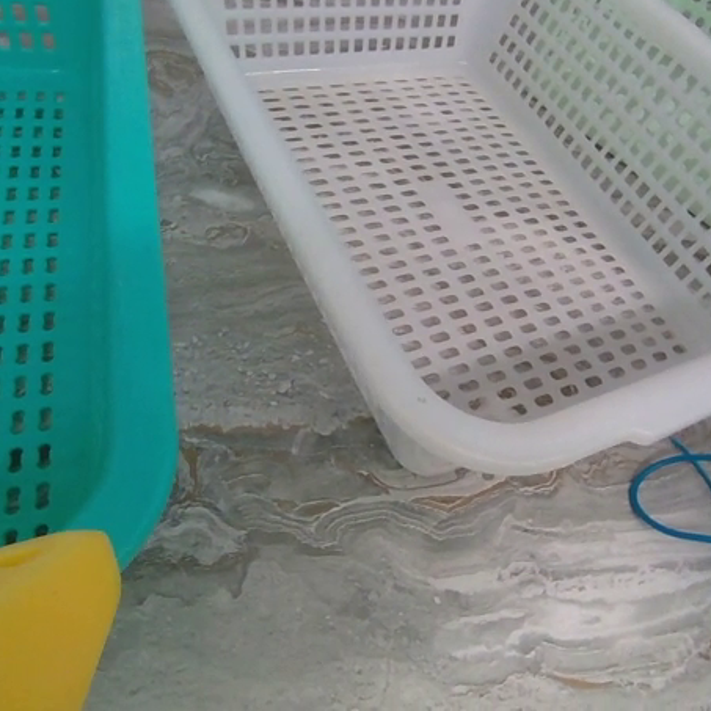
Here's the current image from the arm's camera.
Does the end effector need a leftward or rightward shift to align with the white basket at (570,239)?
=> right
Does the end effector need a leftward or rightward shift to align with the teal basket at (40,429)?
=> left
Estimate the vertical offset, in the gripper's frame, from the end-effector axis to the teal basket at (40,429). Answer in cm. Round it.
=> down by 6
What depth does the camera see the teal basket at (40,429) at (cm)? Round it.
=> 23
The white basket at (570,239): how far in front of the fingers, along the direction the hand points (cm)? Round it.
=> 28
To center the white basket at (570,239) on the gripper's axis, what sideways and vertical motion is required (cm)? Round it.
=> right by 9 and down by 3
